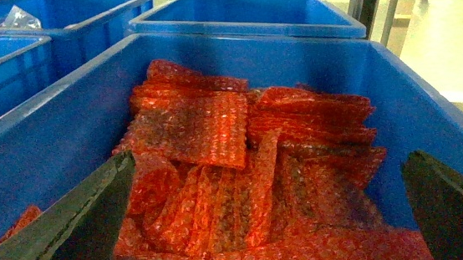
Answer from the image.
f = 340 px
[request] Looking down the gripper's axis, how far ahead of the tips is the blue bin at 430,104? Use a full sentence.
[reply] The forward distance from the fingertips along the gripper's axis to the blue bin at 430,104 is 16.8 centimetres.
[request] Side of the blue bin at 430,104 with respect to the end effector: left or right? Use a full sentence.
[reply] To line up with the blue bin at 430,104, the gripper must shift right.
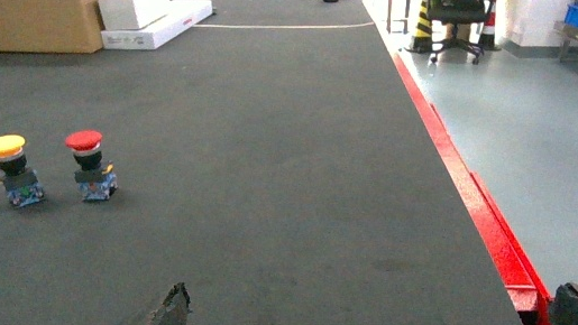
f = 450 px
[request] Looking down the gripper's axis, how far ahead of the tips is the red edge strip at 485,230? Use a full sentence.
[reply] The forward distance from the fingertips along the gripper's axis to the red edge strip at 485,230 is 33.5 centimetres.
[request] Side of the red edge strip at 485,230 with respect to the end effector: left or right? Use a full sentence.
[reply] To line up with the red edge strip at 485,230, the gripper must shift right.
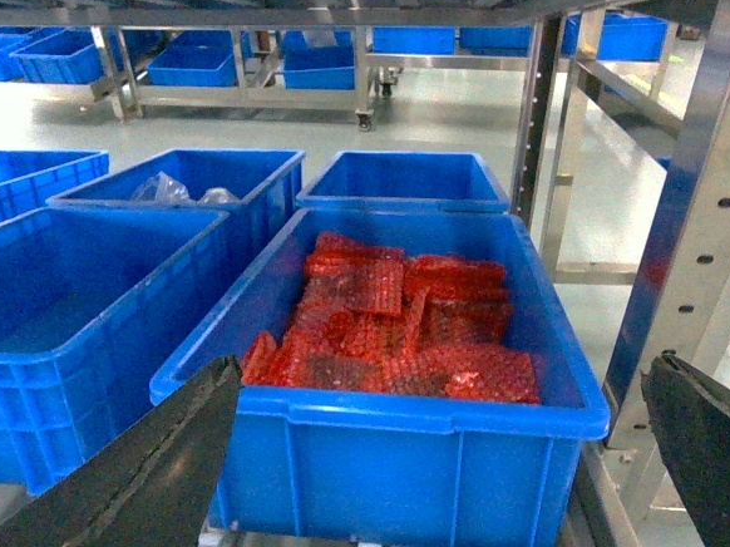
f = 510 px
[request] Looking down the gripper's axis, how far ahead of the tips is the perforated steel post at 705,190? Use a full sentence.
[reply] The forward distance from the fingertips along the gripper's axis to the perforated steel post at 705,190 is 26.8 centimetres.
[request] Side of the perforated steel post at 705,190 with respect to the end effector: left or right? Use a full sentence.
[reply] To line up with the perforated steel post at 705,190, the gripper must shift right.
